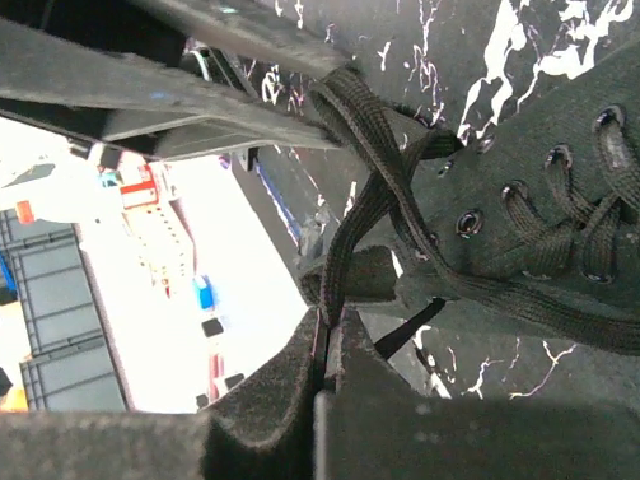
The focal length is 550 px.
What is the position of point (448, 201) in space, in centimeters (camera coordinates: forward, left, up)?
(16.7, -4.0, 1.2)

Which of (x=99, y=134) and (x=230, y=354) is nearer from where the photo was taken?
(x=99, y=134)

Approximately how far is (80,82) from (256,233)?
1.390 feet

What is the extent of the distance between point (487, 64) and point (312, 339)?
0.152 metres

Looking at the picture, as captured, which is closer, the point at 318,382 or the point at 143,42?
the point at 318,382

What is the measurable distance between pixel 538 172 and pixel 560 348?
10.7cm

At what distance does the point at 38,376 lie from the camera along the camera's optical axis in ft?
8.109

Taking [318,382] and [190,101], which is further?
[190,101]

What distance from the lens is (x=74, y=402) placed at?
8.016 feet

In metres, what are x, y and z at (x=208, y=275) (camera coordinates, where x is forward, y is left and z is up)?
(0.882, 0.174, -0.056)

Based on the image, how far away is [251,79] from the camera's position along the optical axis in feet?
1.499

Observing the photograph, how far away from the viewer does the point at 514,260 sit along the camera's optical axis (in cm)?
14.6

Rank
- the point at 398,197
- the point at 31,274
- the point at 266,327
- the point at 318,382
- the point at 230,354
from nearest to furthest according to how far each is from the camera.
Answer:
the point at 318,382 → the point at 398,197 → the point at 266,327 → the point at 230,354 → the point at 31,274

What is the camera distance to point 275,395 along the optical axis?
3.31 inches

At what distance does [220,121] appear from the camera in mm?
168

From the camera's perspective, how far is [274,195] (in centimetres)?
48.8

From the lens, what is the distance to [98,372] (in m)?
2.501

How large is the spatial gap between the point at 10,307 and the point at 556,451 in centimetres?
321.8

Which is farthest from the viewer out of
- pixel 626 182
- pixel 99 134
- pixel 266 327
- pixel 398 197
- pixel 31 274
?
pixel 31 274

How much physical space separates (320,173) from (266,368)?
30.1 cm

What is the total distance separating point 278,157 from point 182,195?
460 mm

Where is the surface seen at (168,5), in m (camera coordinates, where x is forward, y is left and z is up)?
(0.150, 0.040, 0.062)

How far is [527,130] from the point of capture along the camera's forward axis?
0.146 m
